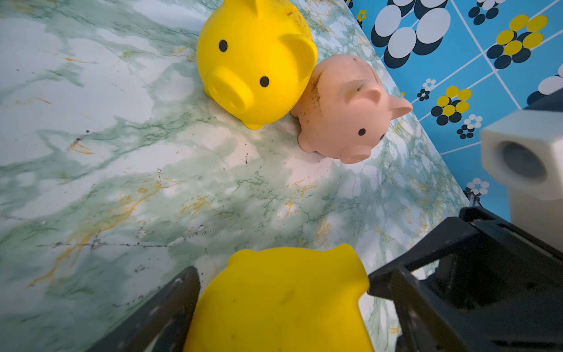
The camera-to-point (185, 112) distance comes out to 18 cm.
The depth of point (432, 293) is 7 cm.
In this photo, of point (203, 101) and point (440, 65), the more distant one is point (440, 65).
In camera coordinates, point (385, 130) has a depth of 22 cm.
